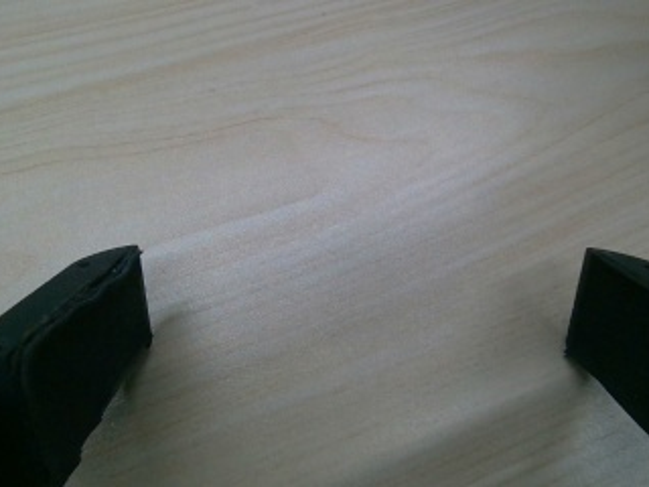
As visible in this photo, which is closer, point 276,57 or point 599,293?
point 599,293

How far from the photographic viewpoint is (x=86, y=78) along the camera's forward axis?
0.132m

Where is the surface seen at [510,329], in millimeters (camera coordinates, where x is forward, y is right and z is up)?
(99, 41, -19)

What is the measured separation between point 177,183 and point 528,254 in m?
0.090

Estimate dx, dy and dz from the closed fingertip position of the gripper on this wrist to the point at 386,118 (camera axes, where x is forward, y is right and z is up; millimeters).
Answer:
(12, 9, 43)

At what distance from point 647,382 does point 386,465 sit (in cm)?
4.8

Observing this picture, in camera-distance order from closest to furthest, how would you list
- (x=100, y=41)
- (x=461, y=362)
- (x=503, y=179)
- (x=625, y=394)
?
(x=625, y=394) → (x=461, y=362) → (x=503, y=179) → (x=100, y=41)

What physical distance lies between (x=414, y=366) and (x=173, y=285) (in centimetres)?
5.8

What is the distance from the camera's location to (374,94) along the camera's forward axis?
129 mm

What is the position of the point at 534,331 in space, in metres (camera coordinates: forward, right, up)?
(0.098, 0.047, -0.020)

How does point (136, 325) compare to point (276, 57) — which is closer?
point (136, 325)

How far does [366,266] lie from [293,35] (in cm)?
8.3

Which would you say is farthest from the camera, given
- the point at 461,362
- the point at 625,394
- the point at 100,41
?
the point at 100,41

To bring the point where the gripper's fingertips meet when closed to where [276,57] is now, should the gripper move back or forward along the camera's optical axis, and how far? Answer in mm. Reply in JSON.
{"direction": "forward", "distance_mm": 22}

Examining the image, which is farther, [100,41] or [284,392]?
[100,41]

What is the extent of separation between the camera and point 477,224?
11.0 centimetres

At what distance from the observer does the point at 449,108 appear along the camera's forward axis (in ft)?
0.416

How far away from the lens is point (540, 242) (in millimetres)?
108

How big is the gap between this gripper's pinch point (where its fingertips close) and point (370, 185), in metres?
0.023

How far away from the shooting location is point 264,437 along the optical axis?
3.47 inches

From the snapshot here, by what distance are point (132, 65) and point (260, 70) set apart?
1.55 inches

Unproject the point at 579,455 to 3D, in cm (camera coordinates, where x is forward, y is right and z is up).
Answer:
(8.7, 5.1, -4.2)

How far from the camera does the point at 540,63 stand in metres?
0.135

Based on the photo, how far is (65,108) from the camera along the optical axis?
12.6cm

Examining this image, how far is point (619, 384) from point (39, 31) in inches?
7.19

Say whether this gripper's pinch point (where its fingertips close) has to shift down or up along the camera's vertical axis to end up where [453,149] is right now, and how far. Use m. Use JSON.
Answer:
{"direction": "up", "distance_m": 0.033}

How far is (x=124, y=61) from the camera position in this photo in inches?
5.29
